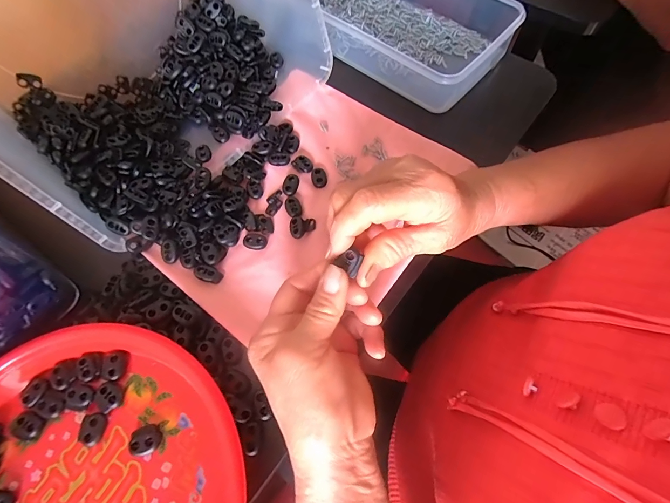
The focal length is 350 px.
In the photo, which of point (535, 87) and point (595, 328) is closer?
point (595, 328)

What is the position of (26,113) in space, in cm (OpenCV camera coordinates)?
(-27.9, -12.4, 31.8)

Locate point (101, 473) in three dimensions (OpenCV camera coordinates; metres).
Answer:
(-0.168, 0.159, 0.253)

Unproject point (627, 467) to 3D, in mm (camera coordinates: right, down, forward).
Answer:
(138, 102, 167)

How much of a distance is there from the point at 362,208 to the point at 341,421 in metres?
0.128

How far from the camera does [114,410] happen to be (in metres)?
0.266

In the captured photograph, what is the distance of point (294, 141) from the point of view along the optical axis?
367 millimetres

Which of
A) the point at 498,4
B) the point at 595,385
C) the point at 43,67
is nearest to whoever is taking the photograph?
the point at 595,385

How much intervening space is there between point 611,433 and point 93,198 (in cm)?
40.6

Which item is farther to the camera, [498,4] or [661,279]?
[498,4]

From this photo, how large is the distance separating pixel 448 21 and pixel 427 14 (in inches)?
1.02

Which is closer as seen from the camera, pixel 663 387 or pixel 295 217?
pixel 663 387

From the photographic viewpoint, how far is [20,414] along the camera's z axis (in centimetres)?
26.5

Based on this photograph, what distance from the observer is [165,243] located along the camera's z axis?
12.12 inches

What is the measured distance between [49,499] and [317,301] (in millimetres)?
236

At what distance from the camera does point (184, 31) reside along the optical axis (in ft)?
1.236

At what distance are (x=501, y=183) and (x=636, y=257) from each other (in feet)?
0.323

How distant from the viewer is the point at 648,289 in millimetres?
207

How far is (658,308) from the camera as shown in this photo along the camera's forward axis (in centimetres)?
19.6

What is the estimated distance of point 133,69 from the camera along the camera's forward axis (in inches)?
14.76

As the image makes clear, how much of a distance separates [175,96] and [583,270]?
415 millimetres

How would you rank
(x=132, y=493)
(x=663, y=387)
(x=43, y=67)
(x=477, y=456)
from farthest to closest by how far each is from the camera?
(x=43, y=67)
(x=132, y=493)
(x=477, y=456)
(x=663, y=387)

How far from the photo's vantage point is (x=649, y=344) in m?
0.189
